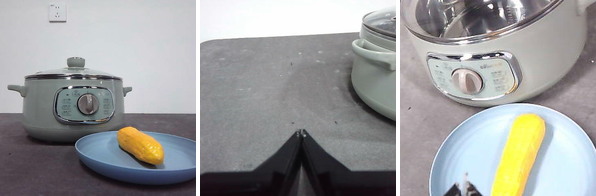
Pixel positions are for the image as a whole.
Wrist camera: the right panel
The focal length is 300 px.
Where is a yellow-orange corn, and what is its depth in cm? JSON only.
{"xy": [518, 161], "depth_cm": 34.2}
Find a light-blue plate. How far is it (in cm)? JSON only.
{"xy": [574, 173], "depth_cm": 34.6}
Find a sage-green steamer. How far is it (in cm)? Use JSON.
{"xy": [544, 47], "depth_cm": 34.8}
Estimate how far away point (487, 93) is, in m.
0.384
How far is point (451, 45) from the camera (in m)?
0.345
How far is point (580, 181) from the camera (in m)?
0.339
